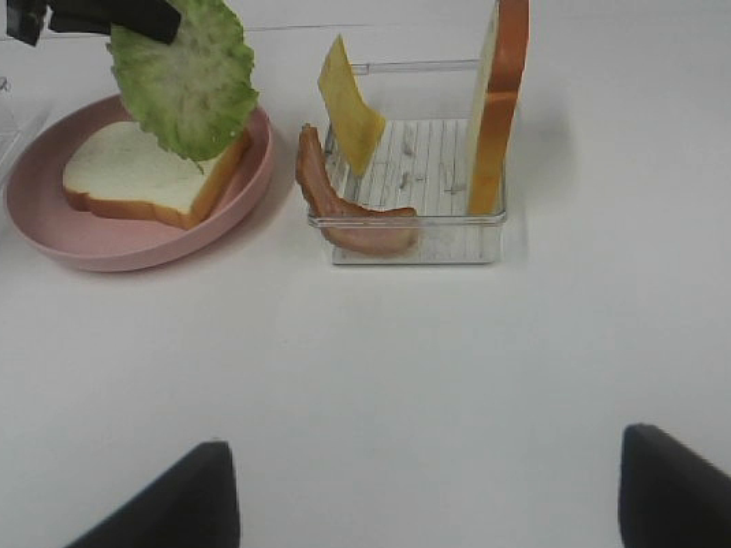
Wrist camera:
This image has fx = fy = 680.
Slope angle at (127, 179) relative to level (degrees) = 2°
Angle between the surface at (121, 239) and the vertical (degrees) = 90°
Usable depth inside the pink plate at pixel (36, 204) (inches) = 0.9 inches
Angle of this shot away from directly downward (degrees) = 43°
